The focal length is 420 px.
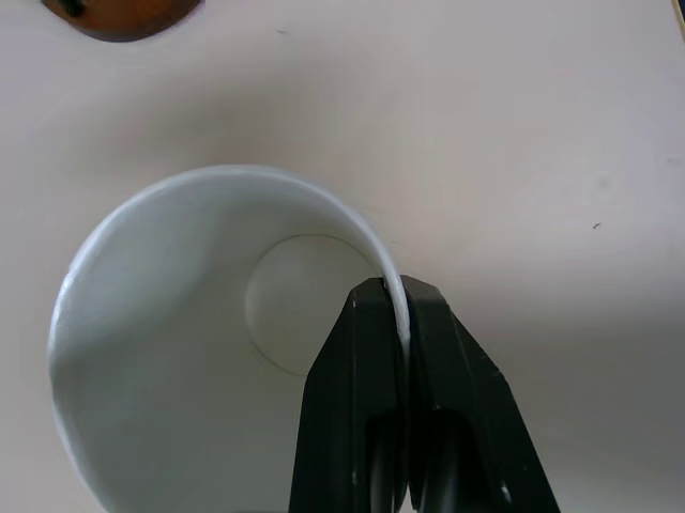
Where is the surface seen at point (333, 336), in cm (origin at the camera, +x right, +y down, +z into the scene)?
(-0.2, 1.3, 7.1)

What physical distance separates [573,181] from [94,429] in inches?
6.41

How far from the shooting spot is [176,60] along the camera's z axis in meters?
0.19

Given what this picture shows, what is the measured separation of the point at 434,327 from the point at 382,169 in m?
0.11

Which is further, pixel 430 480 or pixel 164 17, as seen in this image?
pixel 164 17

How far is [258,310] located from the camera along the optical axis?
149mm

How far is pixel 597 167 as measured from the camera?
152mm

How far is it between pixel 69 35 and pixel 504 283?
0.745 feet

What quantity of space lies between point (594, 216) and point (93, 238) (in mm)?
156

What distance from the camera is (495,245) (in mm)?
159

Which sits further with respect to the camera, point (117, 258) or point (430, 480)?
point (117, 258)

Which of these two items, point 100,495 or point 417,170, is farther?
point 417,170

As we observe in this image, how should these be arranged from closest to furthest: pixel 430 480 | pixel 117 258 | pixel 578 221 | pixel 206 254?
1. pixel 430 480
2. pixel 117 258
3. pixel 206 254
4. pixel 578 221

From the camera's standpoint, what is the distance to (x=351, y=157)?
168 mm

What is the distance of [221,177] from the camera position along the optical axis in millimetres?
75

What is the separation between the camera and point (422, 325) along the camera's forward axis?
0.07 meters

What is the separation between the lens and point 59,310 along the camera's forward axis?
80 mm

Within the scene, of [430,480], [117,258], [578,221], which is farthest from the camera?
[578,221]

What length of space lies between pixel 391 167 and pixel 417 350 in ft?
0.36

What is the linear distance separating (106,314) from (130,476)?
32mm

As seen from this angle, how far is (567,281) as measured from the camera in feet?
0.50

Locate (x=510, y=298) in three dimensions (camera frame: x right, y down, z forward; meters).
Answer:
(0.062, 0.015, 0.157)

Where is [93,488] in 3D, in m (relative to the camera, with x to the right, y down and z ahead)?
(-0.045, 0.041, 0.075)
